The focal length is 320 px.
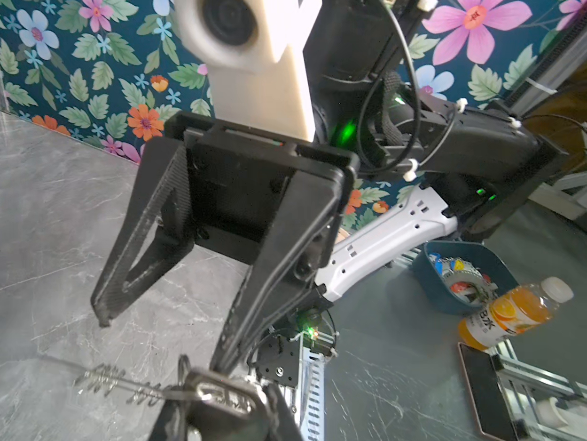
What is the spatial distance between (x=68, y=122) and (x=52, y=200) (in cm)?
26.5

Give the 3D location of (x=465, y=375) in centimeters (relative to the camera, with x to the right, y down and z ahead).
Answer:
(32.6, 28.4, 69.8)

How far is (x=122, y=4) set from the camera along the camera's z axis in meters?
0.535

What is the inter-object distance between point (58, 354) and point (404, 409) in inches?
22.42

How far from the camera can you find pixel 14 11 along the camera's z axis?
1.747ft

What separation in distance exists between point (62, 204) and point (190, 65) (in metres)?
0.360

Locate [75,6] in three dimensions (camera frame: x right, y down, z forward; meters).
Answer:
(-0.416, -0.385, 0.533)

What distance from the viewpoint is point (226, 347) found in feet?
0.344

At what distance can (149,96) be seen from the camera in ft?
2.116

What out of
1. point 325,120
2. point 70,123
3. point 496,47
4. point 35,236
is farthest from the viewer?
point 70,123

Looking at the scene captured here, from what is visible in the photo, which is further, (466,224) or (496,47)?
(496,47)

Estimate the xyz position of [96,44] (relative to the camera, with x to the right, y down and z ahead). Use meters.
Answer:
(-0.403, -0.337, 0.577)

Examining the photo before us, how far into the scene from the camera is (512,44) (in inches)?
23.15

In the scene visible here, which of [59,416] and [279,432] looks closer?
[279,432]

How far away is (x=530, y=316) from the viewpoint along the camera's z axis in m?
0.676

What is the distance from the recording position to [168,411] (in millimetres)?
74

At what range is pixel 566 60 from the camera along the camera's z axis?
22.83 inches

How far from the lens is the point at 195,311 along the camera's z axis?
20.66 inches

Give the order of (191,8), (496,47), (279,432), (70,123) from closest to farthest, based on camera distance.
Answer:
(279,432) → (191,8) → (496,47) → (70,123)

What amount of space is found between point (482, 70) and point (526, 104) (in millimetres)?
88

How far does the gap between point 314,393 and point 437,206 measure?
0.328 m

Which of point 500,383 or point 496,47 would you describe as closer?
point 496,47

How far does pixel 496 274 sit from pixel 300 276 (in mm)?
895
